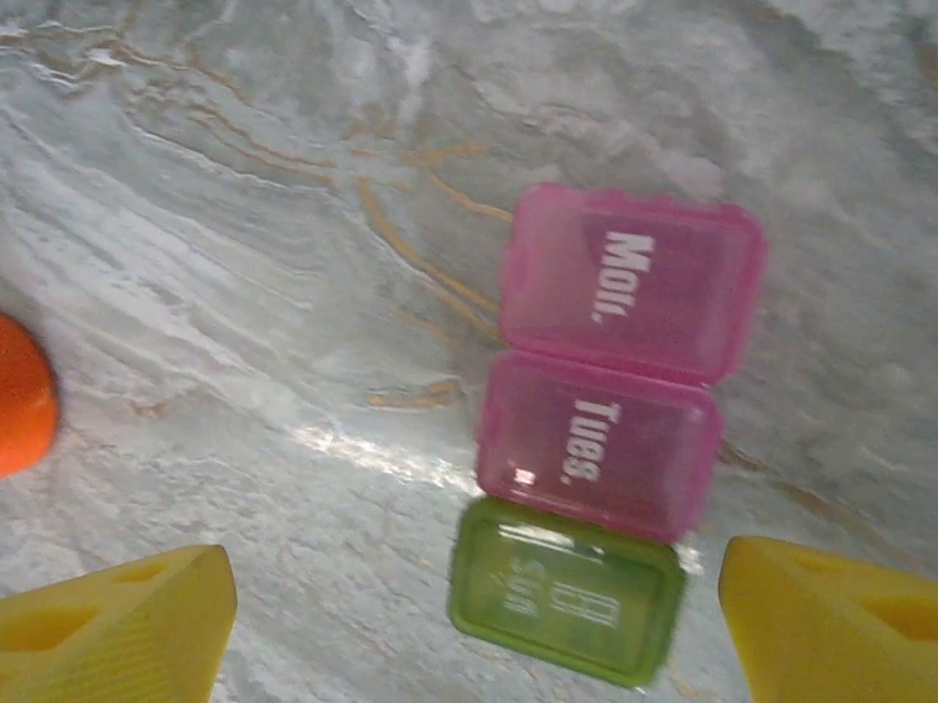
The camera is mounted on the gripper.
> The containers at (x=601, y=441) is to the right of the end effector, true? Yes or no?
yes
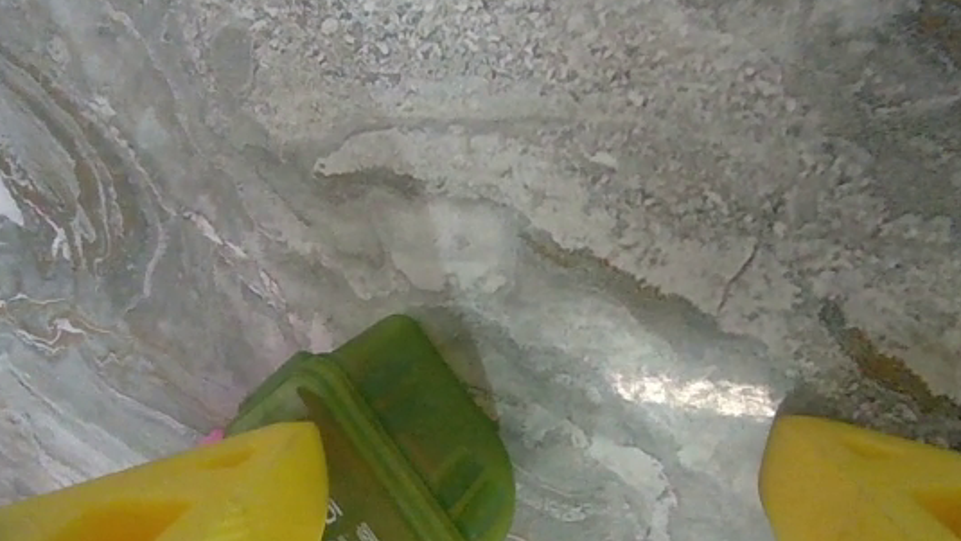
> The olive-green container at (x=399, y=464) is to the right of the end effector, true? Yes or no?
no
